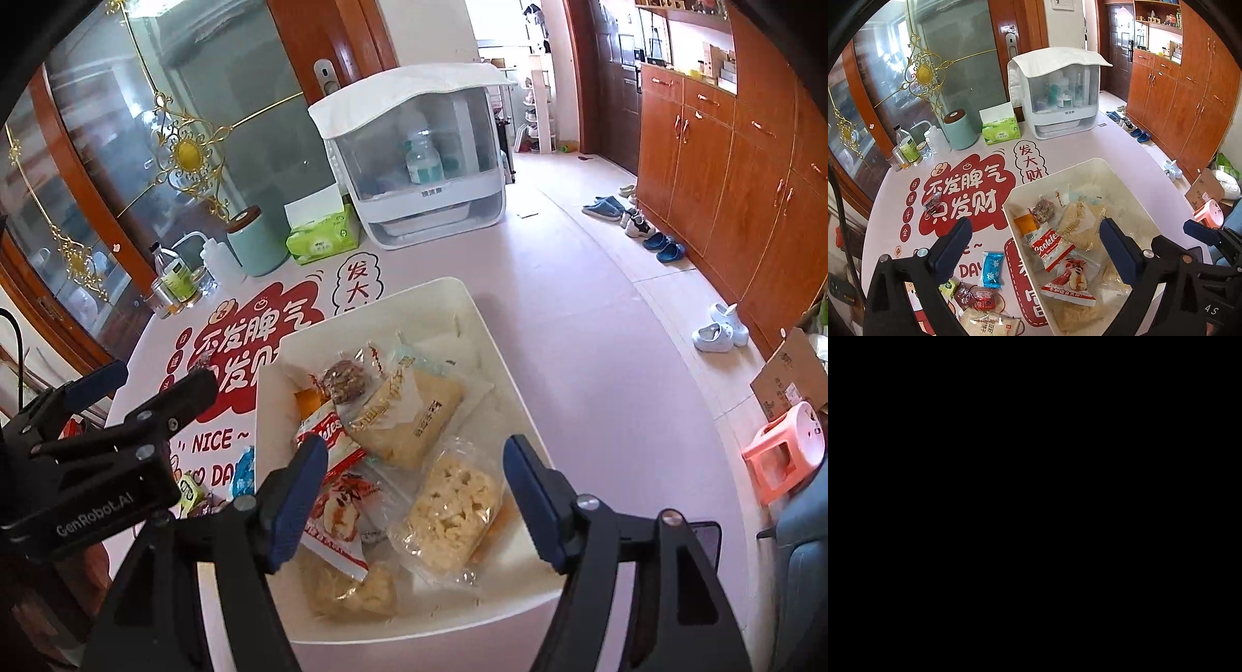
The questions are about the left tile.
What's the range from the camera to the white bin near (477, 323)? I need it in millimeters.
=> 297 millimeters
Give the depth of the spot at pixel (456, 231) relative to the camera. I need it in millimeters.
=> 509 millimeters
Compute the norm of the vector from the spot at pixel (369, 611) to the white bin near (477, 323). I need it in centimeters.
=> 28.1 centimeters
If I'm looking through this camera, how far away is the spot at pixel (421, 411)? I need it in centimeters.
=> 28.9 centimeters
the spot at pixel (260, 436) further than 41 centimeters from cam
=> no
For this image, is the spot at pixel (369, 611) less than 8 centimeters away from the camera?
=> no
